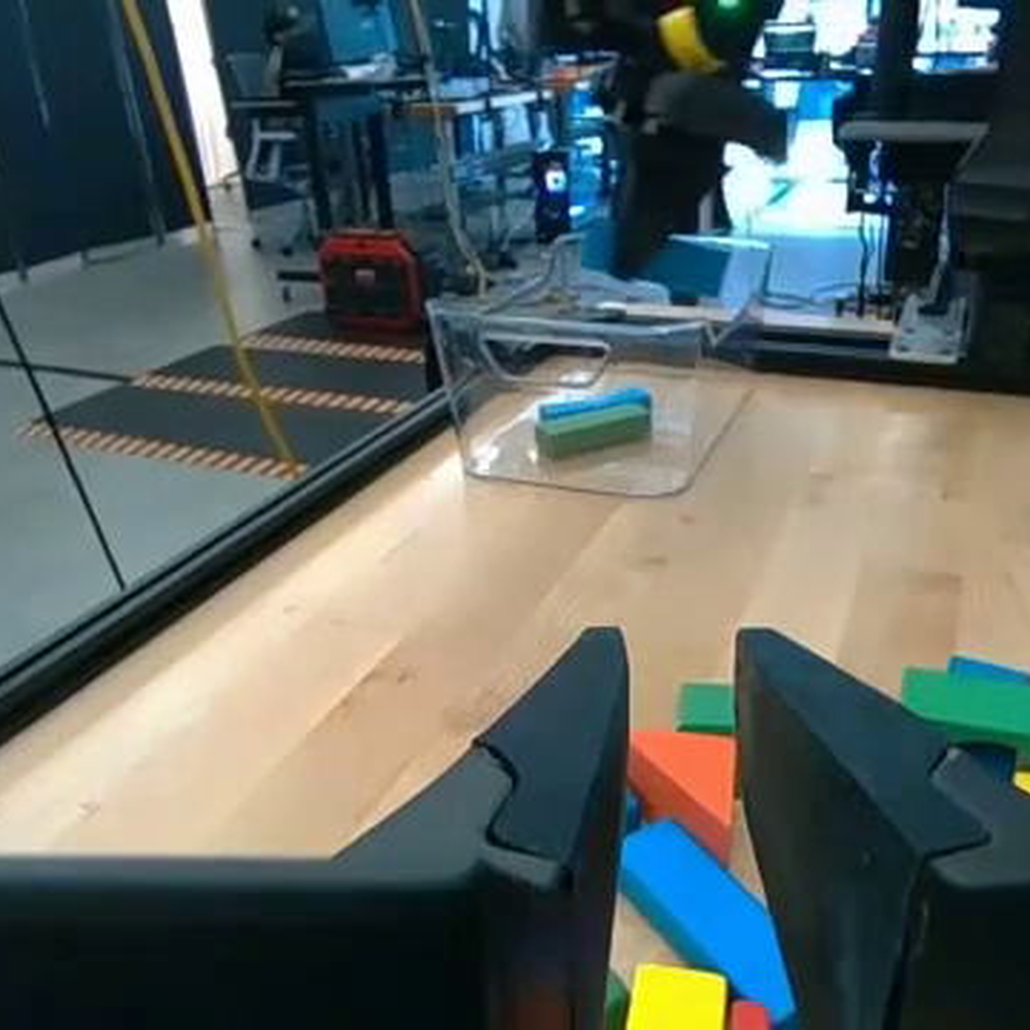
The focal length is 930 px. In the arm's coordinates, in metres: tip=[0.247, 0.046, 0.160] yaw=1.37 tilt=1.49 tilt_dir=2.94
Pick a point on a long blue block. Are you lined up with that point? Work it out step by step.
Long blue block: pixel (679, 888)
Where the gripper would land, going straight down: below the picture
Offset right in the picture ≈ 0.012 m
Offset up in the picture ≈ 0.113 m
Picture right, in the arm's axes = (cos(yaw), sin(yaw)) = (cos(1.37), sin(1.37)) = (0.199, 0.980)
Picture up, in the arm's axes = (-sin(yaw), cos(yaw)) = (-0.980, 0.199)
Move = offset right × picture right + offset up × picture up = 0.012 × (0.199, 0.980) + 0.113 × (-0.980, 0.199) = (-0.108, 0.034) m
Goal = tip + move = (0.247, 0.046) + (-0.108, 0.034) = (0.139, 0.080) m
Length of the move = √((-0.108)² + 0.034²) = 0.113 m
Lined up (within 0.02 m)? 0.113 ≥ 0.02, so no
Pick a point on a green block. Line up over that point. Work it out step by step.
Green block: pixel (991, 710)
Where the gripper would land, going straight down: below the picture
Offset right in the picture ≈ 0.124 m
Offset up in the picture ≈ 0.172 m
Picture right, in the arm's axes = (cos(yaw), sin(yaw)) = (cos(1.37), sin(1.37)) = (0.199, 0.980)
Picture up, in the arm's axes = (-sin(yaw), cos(yaw)) = (-0.980, 0.199)
Move = offset right × picture right + offset up × picture up = 0.124 × (0.199, 0.980) + 0.172 × (-0.980, 0.199) = (-0.144, 0.156) m
Goal = tip + move = (0.247, 0.046) + (-0.144, 0.156) = (0.103, 0.202) m
Length of the move = √((-0.144)² + 0.156²) = 0.212 m
Lined up to begin with (within 0.02 m)? 0.212 ≥ 0.02, so no
